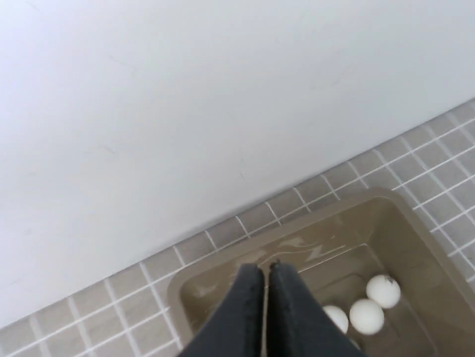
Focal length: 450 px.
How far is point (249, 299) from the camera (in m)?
0.094
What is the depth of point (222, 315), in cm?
8.8
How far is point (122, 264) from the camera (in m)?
0.576
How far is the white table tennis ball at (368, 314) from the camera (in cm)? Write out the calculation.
Actual size ~ 3.8 cm
Edges: (355, 328), (378, 305)
Size in pixels = sqrt((378 - 355)**2 + (328 - 305)**2) = 33 px
Depth = focal length * actual size / size in pixels = 450 * 3.8 / 33 = 51.8 cm
